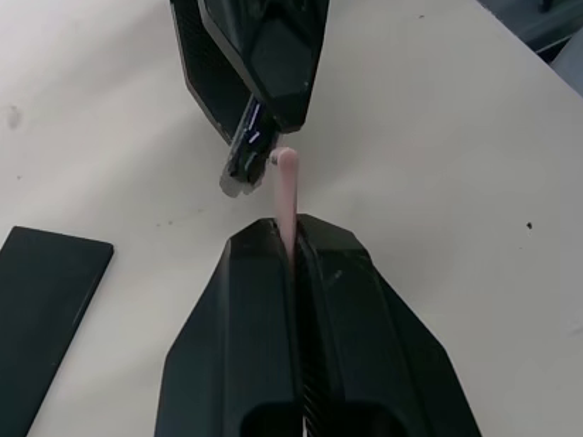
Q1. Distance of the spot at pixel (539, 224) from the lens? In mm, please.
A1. 167 mm

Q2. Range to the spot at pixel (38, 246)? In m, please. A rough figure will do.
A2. 0.21 m

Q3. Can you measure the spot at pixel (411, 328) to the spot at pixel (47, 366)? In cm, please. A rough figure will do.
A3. 15 cm

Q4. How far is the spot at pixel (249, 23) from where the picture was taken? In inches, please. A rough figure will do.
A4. 4 in

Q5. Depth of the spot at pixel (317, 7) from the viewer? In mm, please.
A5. 109 mm

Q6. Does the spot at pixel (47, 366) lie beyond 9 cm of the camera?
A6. yep

